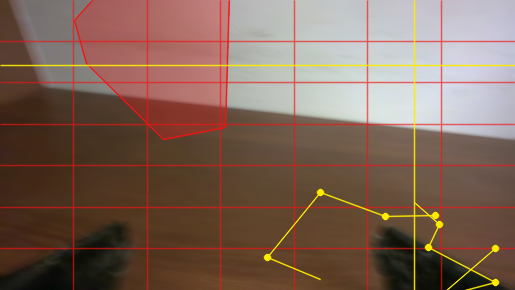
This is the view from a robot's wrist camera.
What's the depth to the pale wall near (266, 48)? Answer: 560 millimetres
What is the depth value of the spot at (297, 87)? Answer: 596 millimetres
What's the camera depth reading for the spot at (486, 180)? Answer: 449 millimetres
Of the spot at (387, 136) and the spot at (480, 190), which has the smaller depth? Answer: the spot at (480, 190)
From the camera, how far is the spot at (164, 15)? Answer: 543 millimetres
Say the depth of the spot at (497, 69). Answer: 538 millimetres
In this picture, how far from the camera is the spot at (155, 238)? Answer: 291 millimetres
